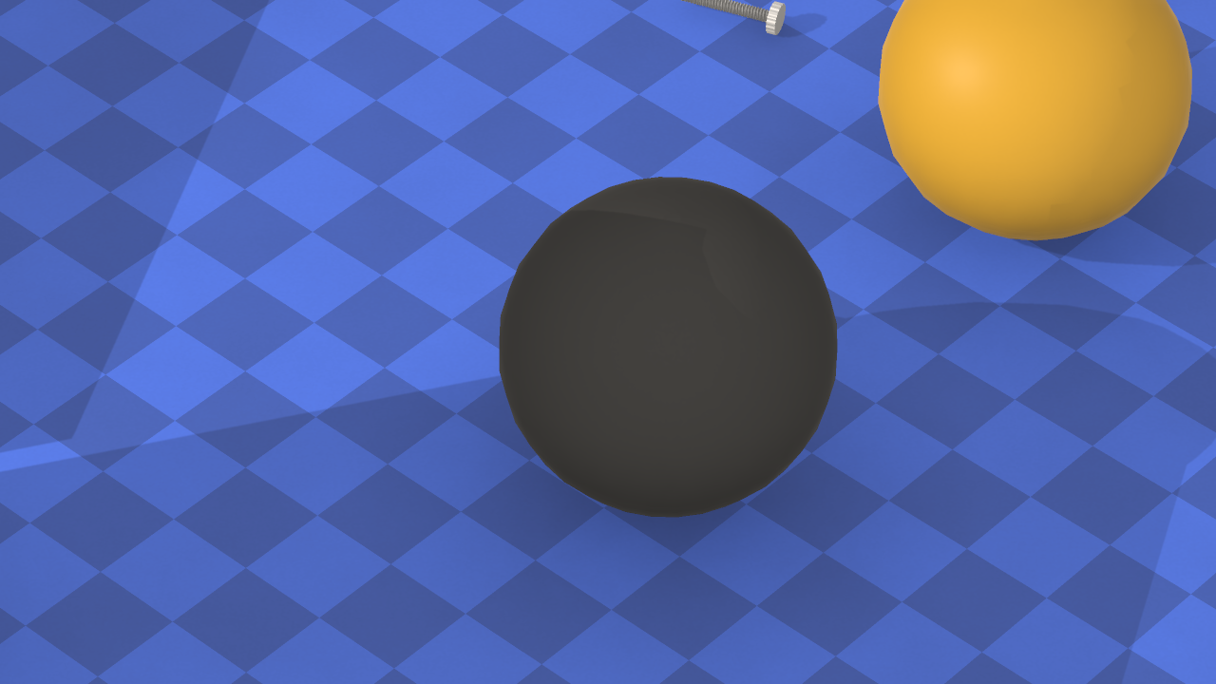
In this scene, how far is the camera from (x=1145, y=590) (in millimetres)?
1036

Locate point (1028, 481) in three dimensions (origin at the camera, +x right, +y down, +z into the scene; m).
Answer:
(0.084, 0.028, 1.059)

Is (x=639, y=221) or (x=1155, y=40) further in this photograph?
(x=1155, y=40)

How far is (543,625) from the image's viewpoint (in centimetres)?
102.7

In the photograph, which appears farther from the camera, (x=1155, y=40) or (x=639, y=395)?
(x=1155, y=40)

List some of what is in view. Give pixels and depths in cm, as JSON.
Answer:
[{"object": "bolt", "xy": [750, 11], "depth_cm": 116.1}]

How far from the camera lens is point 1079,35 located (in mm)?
1073

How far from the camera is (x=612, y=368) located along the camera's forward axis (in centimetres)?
100.5

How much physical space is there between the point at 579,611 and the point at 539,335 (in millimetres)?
56

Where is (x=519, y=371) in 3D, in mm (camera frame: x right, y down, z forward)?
(-17, 6, 1021)

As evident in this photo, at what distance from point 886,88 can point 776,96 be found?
0.06 m

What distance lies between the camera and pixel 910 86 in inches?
42.70

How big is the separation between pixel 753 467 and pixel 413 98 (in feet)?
0.53

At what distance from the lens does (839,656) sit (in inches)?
40.22

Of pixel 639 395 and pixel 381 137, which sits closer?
pixel 639 395

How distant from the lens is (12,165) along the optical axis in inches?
44.31

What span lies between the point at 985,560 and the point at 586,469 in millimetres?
84

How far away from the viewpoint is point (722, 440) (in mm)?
1010
